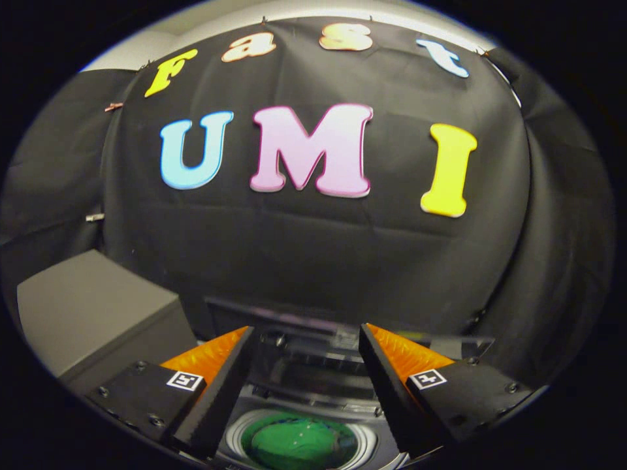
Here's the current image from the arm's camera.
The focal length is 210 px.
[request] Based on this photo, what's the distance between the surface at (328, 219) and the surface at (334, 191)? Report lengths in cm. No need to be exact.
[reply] 11
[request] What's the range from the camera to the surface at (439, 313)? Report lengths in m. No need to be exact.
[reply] 0.75
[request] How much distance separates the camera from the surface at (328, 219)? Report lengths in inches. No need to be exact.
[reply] 29
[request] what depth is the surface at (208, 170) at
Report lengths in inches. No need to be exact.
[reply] 30
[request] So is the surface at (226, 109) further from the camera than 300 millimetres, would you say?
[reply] yes
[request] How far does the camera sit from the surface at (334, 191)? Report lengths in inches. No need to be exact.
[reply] 27
